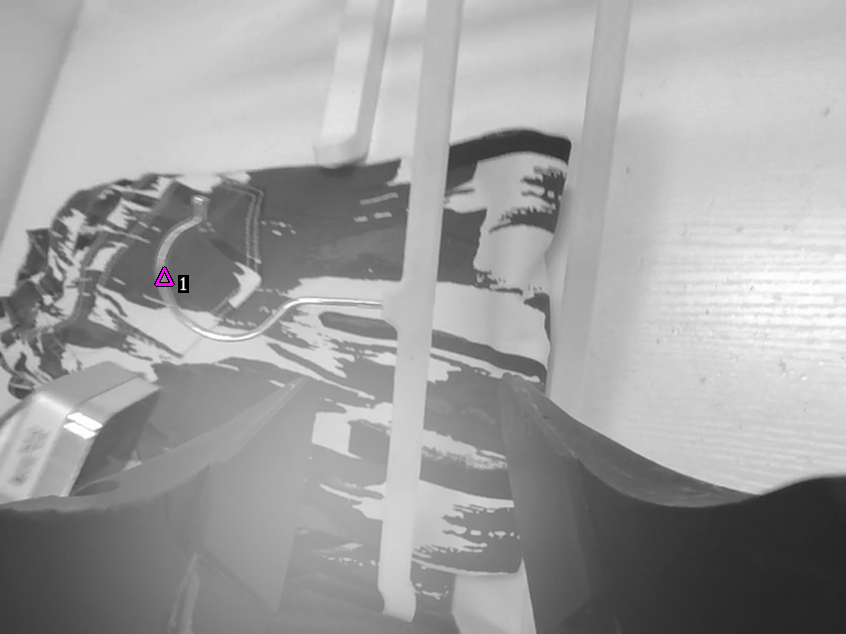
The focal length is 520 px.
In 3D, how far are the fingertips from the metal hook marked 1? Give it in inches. 12.4
